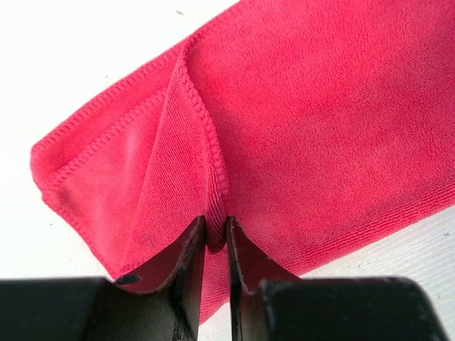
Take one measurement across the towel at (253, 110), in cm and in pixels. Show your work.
Physical size ≈ 15.1 cm
Endpoints: (211, 20), (324, 262)
Size in the image = sqrt((324 - 211)^2 + (262 - 20)^2) = 267 px
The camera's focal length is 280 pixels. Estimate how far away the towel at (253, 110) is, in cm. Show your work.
Distance from the camera = focal length * physical size / size in the image = 280 * 15.1 / 267 = 15.8 cm
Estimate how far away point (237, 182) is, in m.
0.160
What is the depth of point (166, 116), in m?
0.151
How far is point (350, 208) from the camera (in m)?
0.156
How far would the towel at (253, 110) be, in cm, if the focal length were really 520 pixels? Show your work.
Distance from the camera = focal length * physical size / size in the image = 520 * 15.1 / 267 = 29.4 cm
